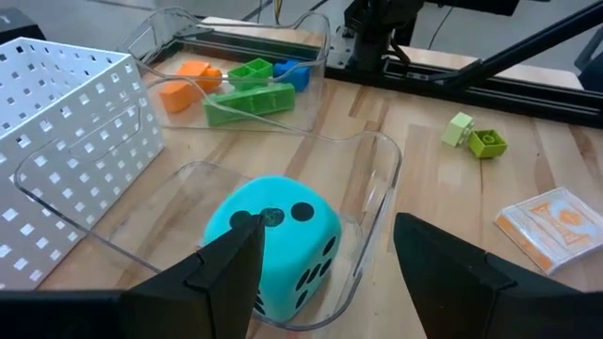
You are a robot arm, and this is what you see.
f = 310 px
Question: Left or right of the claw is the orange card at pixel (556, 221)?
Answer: right

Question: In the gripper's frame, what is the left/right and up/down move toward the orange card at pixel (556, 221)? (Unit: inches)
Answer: 9.3in right, then 3.6in down

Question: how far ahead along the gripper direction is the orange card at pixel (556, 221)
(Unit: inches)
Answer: 6.5in

